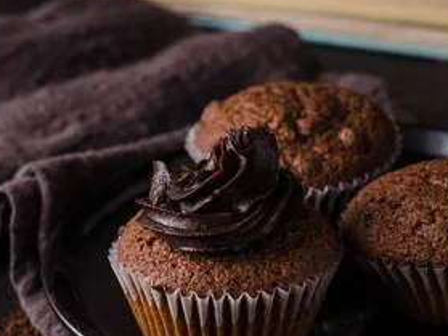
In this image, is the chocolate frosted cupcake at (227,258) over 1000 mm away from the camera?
No.
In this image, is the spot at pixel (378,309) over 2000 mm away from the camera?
No.
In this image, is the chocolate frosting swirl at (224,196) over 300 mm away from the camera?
Yes.
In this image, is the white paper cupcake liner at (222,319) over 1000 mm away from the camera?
No.
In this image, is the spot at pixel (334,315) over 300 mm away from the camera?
Yes.
